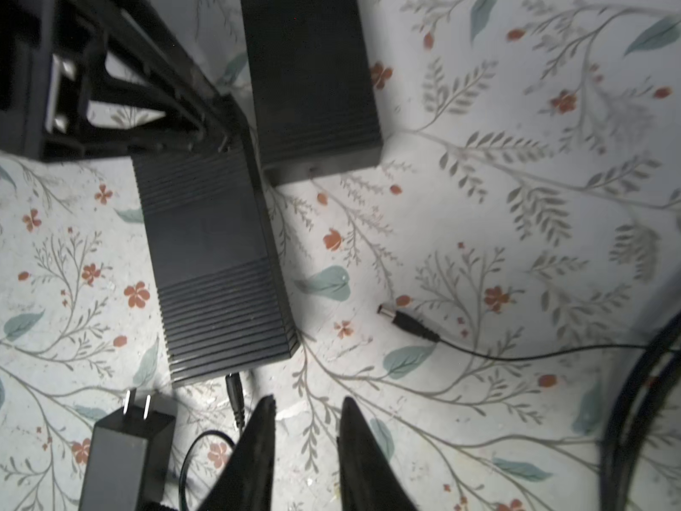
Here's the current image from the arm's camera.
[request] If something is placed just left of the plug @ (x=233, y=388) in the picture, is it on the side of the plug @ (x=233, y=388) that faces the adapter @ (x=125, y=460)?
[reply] yes
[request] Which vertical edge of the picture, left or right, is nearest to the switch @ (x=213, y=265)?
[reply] left
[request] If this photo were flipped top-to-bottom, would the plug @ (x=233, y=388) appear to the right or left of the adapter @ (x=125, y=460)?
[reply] right
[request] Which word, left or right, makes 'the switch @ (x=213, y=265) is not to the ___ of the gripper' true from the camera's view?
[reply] right
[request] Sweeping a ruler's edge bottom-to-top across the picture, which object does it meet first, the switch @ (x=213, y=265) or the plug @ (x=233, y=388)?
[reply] the plug
